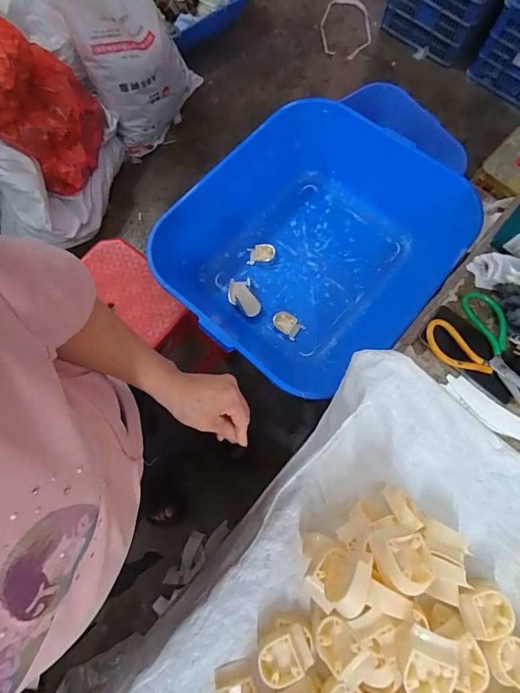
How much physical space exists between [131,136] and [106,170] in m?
0.174

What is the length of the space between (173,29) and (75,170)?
0.802m

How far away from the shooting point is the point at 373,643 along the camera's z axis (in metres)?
0.460

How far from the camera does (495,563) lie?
55.5 centimetres

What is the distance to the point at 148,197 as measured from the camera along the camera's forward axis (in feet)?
4.931

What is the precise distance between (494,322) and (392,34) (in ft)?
6.147

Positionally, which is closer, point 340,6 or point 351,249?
point 351,249

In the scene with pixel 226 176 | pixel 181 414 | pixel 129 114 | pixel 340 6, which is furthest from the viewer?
pixel 340 6

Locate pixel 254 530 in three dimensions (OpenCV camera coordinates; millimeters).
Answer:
(-8, 253, 575)

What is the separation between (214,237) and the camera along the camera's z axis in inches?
35.96

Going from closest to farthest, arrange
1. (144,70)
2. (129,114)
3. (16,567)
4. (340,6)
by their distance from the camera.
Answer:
(16,567) < (144,70) < (129,114) < (340,6)

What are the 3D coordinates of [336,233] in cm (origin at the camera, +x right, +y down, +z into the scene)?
(19.1, -29.1, 95.0)

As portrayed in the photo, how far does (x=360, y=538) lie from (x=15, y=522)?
1.308 feet

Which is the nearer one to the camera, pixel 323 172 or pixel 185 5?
pixel 323 172

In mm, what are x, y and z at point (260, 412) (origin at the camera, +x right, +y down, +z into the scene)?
(0, 204, 1300)

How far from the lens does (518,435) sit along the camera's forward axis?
0.598m

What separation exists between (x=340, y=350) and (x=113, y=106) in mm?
1237

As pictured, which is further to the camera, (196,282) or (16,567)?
(196,282)

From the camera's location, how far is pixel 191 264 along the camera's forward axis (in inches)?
34.64

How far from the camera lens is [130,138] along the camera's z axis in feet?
4.769

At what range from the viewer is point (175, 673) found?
523 millimetres

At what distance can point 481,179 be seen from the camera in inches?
45.54

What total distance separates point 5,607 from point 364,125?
994mm
